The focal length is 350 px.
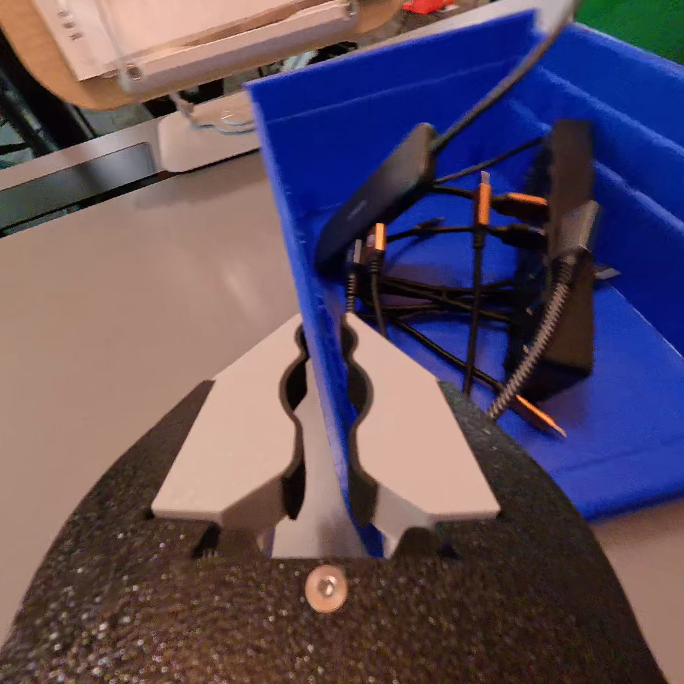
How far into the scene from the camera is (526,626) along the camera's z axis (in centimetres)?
4.6

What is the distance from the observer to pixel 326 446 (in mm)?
196

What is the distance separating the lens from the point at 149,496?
64 millimetres

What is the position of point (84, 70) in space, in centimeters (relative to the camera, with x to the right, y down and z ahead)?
(-20.7, -21.6, 27.4)

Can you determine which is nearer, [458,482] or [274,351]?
[458,482]

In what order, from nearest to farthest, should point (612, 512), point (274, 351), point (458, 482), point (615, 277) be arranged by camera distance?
point (458, 482) → point (274, 351) → point (612, 512) → point (615, 277)

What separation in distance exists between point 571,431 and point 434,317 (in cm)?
9.8

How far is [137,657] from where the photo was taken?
0.041m

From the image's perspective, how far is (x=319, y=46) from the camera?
1.076 ft

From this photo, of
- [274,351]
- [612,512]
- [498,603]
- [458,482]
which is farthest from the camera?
[612,512]

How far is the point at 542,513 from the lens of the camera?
0.212 ft

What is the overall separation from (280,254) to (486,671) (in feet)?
0.942

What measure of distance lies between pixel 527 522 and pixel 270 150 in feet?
0.658

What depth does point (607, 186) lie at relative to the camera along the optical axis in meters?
0.215

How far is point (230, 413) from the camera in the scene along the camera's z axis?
0.275ft

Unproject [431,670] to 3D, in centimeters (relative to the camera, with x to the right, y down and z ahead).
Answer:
(1.1, 4.1, 4.2)

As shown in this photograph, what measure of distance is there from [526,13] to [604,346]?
22.1cm

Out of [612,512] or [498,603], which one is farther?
[612,512]

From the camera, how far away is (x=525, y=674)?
42 mm

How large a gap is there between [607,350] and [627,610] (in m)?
0.190

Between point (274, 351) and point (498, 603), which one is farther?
point (274, 351)

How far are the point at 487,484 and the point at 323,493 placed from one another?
13.0 centimetres

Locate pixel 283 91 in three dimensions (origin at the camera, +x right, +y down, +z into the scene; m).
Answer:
(-0.041, -0.169, 0.238)
